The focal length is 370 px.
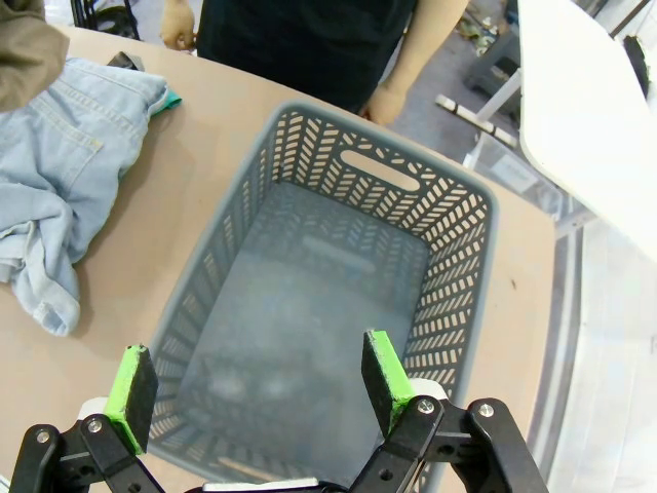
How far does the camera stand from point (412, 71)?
583 millimetres

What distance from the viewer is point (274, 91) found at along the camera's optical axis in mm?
461

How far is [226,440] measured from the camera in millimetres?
311

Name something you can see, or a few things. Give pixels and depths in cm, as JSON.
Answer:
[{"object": "grey plastic lattice basket", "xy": [452, 258], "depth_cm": 35.8}]

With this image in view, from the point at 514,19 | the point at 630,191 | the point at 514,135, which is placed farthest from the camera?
the point at 514,135

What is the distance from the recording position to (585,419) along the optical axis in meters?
1.139

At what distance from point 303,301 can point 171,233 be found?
0.512ft

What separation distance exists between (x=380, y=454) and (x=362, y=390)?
291 millimetres

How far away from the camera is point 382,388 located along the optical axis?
11.3cm

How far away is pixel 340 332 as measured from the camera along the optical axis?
0.370 meters

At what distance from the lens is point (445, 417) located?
94 millimetres

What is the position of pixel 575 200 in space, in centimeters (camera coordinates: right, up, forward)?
(130.7, 28.7, 165.4)

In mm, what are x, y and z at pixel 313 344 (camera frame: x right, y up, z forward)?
(-15, -88, 360)

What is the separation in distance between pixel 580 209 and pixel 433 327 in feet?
2.017

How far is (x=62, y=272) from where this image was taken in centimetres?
27.9

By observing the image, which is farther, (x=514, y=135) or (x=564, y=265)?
(x=514, y=135)

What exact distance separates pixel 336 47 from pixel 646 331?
1.421 meters

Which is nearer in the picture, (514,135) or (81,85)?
(81,85)
